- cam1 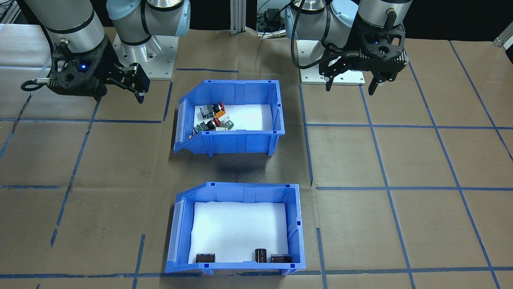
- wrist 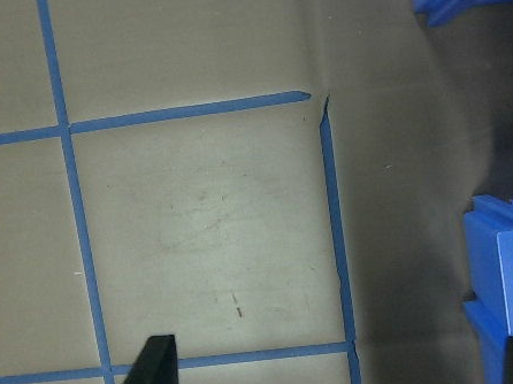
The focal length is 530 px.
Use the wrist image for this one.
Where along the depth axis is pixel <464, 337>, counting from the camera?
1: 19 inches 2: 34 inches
1
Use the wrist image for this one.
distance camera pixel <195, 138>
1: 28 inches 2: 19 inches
2
